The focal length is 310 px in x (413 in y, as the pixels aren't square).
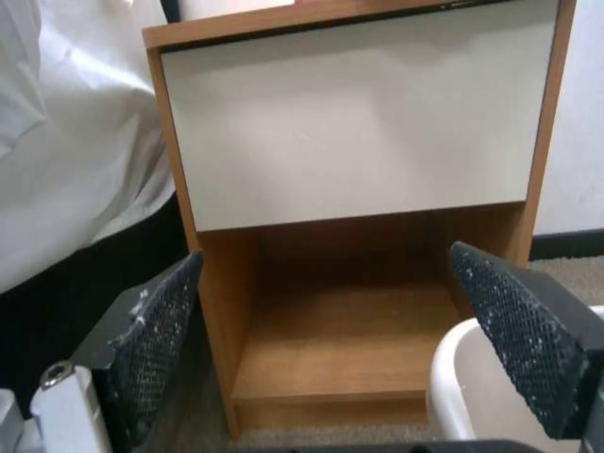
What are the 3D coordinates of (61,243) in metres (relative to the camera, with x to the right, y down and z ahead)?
(-0.200, 0.007, 0.246)

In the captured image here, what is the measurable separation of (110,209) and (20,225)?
0.294 feet

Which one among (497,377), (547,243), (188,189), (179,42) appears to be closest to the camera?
(497,377)

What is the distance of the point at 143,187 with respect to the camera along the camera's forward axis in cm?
36.8

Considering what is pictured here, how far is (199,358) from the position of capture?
0.58 metres

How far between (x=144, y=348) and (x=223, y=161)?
263 mm

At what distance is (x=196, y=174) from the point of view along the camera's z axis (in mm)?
335

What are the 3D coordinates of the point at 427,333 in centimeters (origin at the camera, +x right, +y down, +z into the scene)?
(20.5, 12.6, 50.4)

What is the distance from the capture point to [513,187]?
1.060ft

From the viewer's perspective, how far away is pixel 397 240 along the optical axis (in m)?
0.68

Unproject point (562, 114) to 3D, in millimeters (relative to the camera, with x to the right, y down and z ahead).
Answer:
(528, -181, 616)

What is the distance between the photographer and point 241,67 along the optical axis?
0.29m

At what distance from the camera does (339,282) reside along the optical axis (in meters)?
0.62

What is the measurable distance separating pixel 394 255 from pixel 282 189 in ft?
1.33

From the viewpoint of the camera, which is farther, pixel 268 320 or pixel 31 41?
pixel 268 320

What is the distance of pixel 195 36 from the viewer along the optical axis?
27.6 centimetres

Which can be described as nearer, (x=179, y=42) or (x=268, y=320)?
(x=179, y=42)

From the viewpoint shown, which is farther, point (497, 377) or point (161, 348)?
point (497, 377)

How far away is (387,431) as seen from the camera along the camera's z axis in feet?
1.49

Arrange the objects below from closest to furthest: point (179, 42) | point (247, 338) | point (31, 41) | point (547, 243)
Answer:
point (31, 41), point (179, 42), point (247, 338), point (547, 243)

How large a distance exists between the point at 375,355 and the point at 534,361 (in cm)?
42.3

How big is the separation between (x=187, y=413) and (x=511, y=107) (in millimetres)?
554

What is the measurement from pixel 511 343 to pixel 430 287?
53.3cm
